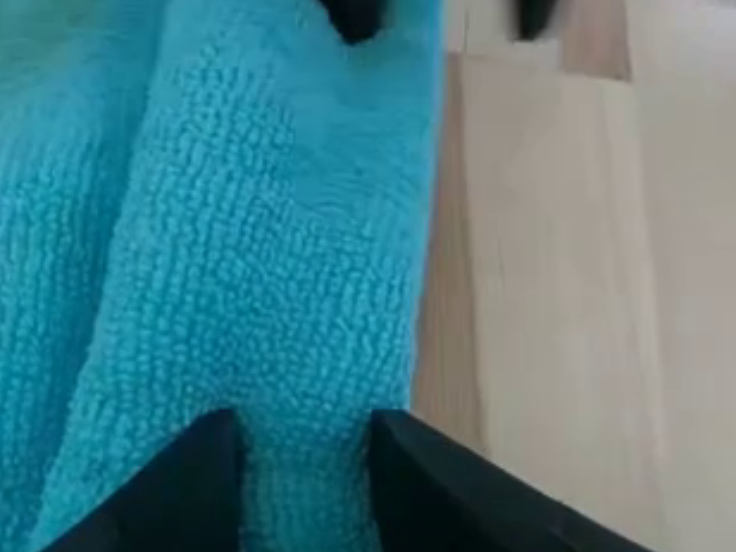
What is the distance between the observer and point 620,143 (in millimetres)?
167

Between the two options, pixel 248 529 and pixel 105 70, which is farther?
pixel 105 70

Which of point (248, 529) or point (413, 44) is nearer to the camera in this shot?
point (248, 529)

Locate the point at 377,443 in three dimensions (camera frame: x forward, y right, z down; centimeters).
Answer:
(10.2, 0.1, 2.2)

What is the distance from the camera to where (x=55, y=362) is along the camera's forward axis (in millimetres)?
120

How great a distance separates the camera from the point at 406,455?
3.56 inches

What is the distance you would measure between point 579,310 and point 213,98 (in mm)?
76

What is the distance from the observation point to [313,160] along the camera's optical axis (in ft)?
0.447

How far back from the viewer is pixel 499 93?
0.165 meters

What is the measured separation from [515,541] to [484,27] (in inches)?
5.06

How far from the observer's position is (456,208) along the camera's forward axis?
151mm

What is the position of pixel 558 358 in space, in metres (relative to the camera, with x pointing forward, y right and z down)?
(0.143, 0.032, 0.015)

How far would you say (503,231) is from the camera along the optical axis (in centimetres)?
15.1

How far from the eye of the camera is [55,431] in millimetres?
115

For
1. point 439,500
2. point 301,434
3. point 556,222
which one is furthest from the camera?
point 556,222

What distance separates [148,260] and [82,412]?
0.085 ft

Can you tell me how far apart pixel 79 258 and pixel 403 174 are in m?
0.059

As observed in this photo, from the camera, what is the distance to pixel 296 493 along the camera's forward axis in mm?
111

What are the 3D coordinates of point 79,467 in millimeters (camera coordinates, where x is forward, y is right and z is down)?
(106, -42, 28)

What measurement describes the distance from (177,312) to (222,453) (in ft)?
0.110

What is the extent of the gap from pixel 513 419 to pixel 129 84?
0.310 ft

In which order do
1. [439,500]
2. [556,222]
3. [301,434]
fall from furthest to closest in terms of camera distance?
[556,222]
[301,434]
[439,500]

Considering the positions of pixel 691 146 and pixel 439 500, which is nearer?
pixel 439 500
